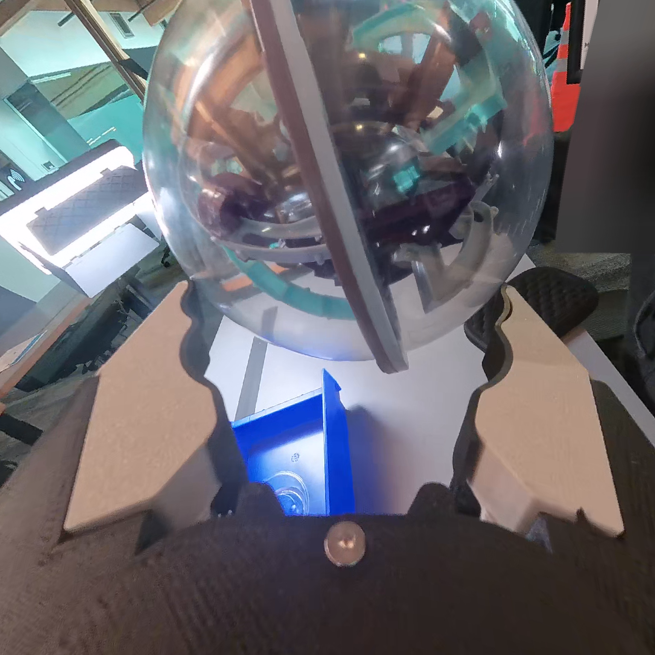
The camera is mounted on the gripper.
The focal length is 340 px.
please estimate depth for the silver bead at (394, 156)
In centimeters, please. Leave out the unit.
8.7
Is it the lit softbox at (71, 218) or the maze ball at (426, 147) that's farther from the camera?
lit softbox
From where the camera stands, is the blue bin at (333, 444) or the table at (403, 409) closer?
blue bin
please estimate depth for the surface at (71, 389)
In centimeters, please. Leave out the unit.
304.2
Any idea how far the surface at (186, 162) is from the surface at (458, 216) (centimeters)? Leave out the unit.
8.1
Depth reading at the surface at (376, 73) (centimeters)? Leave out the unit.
8.5
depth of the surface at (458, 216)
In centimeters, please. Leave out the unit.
9.5
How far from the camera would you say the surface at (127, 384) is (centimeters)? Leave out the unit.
8.5
